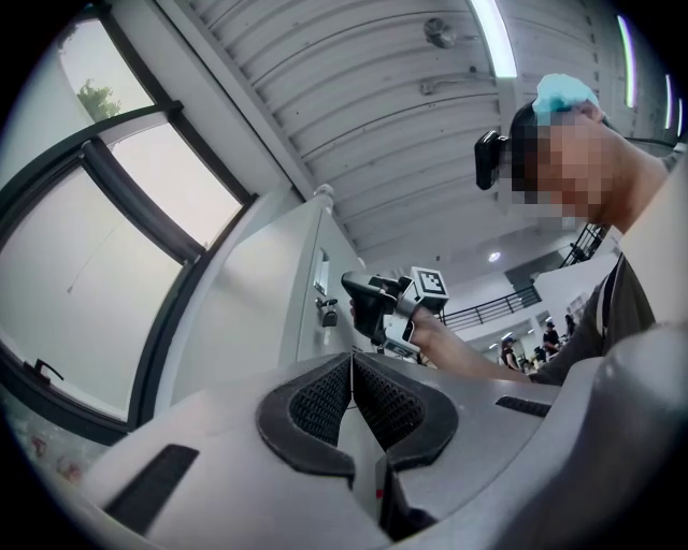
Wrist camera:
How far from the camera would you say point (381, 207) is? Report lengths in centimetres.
Around 155.5 centimetres.
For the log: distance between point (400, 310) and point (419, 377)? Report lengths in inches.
That's roughly 7.4 inches.
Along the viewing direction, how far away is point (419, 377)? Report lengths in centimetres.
Close to 6.9 centimetres.
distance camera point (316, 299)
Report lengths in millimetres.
It's about 273 millimetres away.
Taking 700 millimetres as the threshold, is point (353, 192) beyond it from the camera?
yes
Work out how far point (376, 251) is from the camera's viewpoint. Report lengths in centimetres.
The camera is 190.7 centimetres from point (376, 251).
